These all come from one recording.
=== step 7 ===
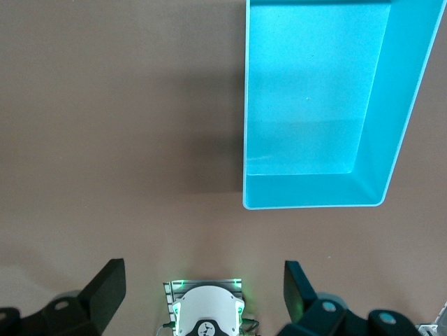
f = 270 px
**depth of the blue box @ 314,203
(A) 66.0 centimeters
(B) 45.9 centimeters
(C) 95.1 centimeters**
B

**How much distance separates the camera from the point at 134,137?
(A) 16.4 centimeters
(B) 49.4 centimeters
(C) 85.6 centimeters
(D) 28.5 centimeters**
B

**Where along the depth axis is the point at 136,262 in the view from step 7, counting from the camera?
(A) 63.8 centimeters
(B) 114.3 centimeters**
A

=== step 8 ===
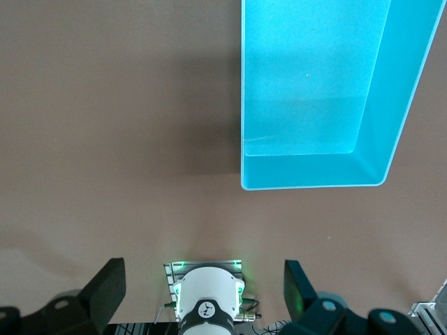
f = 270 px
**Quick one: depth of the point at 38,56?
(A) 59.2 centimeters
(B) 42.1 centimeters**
B

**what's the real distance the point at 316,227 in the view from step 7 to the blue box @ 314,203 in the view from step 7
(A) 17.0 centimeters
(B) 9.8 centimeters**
A

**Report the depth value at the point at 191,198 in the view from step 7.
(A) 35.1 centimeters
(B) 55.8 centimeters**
B

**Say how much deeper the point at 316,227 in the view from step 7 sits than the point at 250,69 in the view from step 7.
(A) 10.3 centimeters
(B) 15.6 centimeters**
B

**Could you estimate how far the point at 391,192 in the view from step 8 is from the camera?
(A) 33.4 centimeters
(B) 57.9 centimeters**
B

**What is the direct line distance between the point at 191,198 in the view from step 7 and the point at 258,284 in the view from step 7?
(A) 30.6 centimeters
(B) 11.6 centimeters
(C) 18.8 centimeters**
A

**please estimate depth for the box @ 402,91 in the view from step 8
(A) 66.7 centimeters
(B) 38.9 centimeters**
B

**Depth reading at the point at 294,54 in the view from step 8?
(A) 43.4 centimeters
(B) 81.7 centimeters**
A

